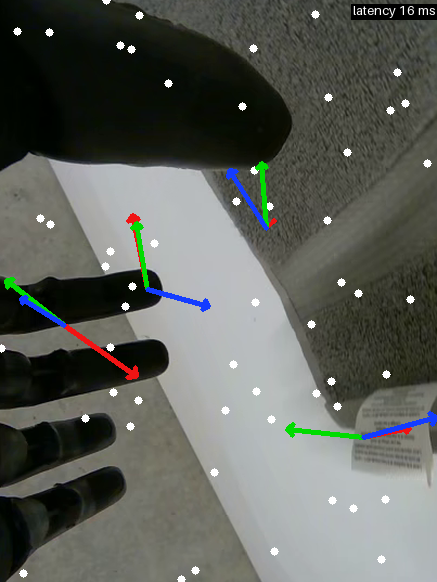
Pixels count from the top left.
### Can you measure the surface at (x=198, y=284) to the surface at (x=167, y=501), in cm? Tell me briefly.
approx 36.5 centimeters

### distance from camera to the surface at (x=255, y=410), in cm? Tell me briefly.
Somewhere near 39.9 centimeters.

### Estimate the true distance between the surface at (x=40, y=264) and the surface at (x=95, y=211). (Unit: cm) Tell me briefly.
Straight line: 14.7 centimeters.

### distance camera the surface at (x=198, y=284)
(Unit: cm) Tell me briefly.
About 41.3 centimeters from the camera.

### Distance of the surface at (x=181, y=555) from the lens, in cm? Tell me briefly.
Depth: 57.6 centimeters.

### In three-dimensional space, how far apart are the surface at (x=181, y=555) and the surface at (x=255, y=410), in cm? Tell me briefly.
~32.1 centimeters

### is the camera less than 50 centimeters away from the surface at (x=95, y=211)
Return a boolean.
False

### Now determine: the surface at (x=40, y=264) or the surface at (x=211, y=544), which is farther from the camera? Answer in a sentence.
My answer is the surface at (x=40, y=264).

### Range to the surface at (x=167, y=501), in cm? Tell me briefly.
Around 60.1 centimeters.

